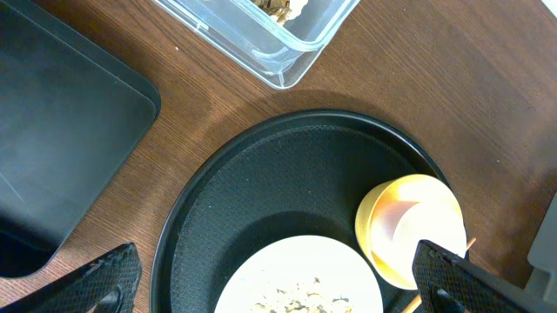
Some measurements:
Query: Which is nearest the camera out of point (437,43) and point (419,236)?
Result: point (419,236)
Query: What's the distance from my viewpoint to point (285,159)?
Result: 0.310 m
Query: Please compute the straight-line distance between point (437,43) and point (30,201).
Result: 0.490 m
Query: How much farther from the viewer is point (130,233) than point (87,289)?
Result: 0.200 m
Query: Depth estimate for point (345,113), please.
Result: 0.315 m
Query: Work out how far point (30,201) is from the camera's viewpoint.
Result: 0.248 m
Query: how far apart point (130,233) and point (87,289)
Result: 0.225 m
